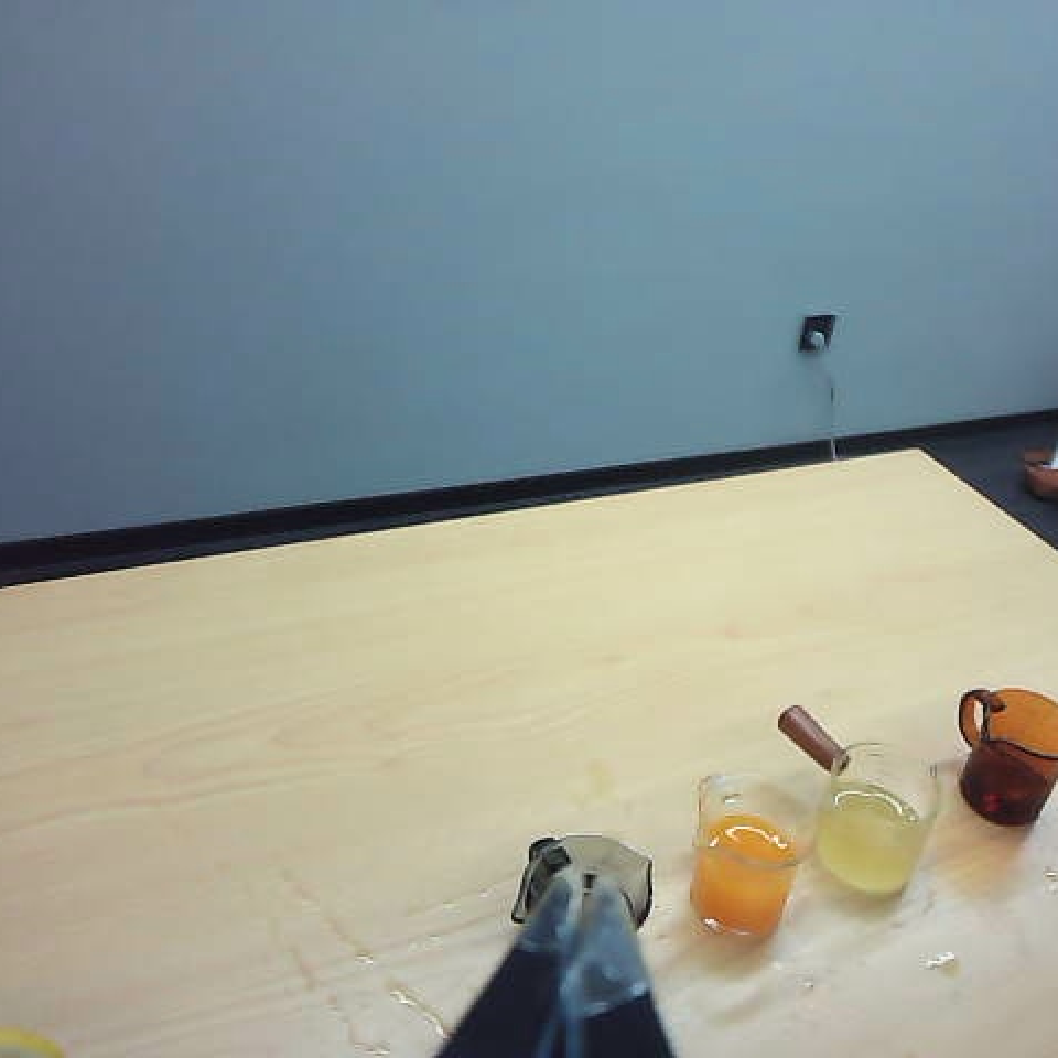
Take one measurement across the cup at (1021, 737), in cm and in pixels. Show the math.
Real span ≈ 7.8 cm
Endpoints: (1021, 691), (1021, 823)
Apparent span = 823 − 691 = 132 px
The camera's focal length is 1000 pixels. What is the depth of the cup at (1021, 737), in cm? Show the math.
Distance from the camera = focal length × real span ÷ apparent span = 1000 × 7.8 ÷ 132 = 59.1 cm
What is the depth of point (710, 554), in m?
0.802
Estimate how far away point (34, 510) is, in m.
1.779
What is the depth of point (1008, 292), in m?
2.572
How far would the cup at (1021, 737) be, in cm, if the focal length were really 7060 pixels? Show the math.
Distance from the camera = focal length × real span ÷ apparent span = 7060 × 7.8 ÷ 132 = 417.2 cm
